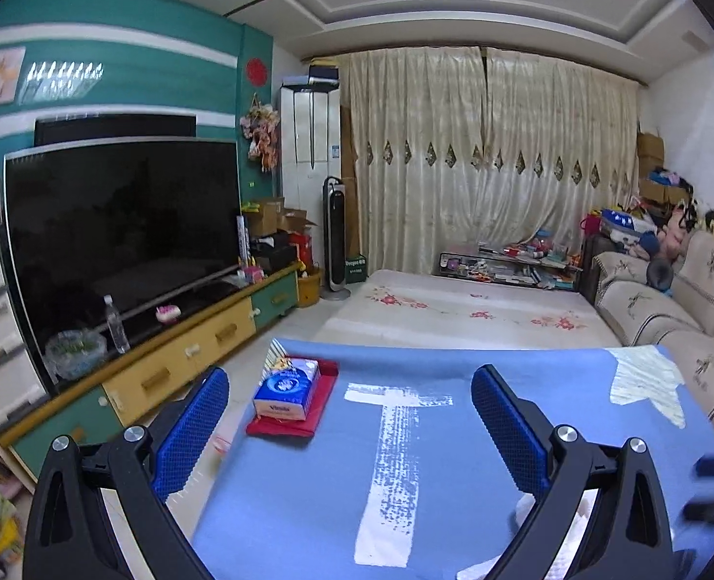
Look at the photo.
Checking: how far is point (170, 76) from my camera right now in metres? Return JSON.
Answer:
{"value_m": 1.23}
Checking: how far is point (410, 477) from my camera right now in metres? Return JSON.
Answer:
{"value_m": 0.21}
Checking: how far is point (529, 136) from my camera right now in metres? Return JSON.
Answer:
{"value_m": 2.07}
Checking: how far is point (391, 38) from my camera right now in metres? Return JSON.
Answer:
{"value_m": 2.04}
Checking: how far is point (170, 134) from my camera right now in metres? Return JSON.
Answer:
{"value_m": 1.29}
